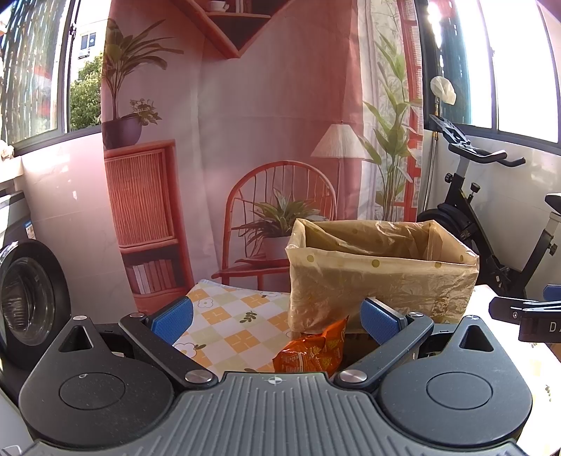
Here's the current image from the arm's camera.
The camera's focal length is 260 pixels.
(1) Give me the direct distance from the spot at pixel (286, 259) to the spot at pixel (296, 70). Measure in millimeters. Roughly is fine. Leave out the unit.
Solution: 676
(2) Give me the direct distance from the spot at pixel (66, 260) to the spot at pixel (280, 318). Measure in millimeters. Roughly is fine. Leave out the unit.
Solution: 1111
(3) Give me the direct distance from the spot at pixel (472, 118) to the spot at pixel (254, 147). Measure in millimeters. Roughly is fine. Leave out the unit.
Solution: 1629
(4) Which has more distance from the camera: the spot at pixel (472, 118) or the spot at pixel (286, 259)?
Solution: spot at pixel (472, 118)
(5) Give the depth of the spot at pixel (254, 147) relative to the camera. Measure in millimeters. Roughly is fine. Leave out the unit.
Solution: 790
(6) Estimate the distance from the camera to the spot at pixel (280, 318). Measure in millimeters. Roughly is fine. Leave out the unit.
Solution: 617
